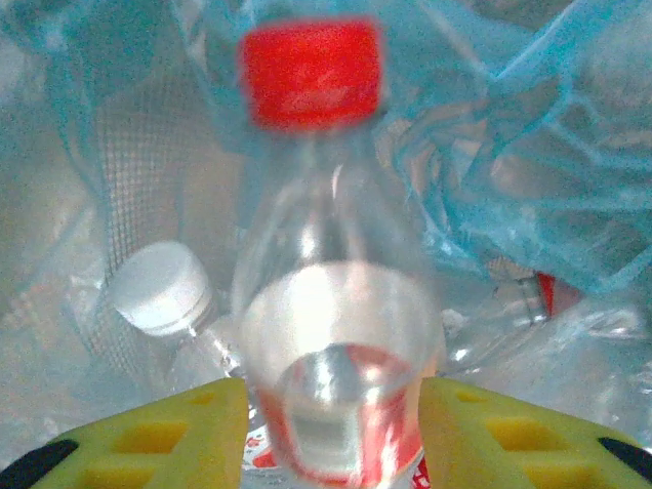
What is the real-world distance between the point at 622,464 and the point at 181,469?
0.205 ft

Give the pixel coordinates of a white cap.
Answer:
(162, 291)

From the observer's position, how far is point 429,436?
8.6 centimetres

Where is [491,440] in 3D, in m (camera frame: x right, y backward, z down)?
(0.026, -0.063, 0.031)

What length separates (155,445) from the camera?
0.235ft

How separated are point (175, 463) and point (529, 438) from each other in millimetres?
60

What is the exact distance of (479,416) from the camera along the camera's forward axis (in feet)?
0.229

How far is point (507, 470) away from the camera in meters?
0.055

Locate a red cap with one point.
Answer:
(311, 71)

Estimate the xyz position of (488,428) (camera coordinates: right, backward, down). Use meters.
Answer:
(0.028, -0.069, 0.032)

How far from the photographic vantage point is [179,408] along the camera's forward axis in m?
0.074

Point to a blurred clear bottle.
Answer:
(326, 286)

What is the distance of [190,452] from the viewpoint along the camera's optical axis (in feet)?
0.199

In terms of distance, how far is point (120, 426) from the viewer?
68mm

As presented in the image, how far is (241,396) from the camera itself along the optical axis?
86 mm
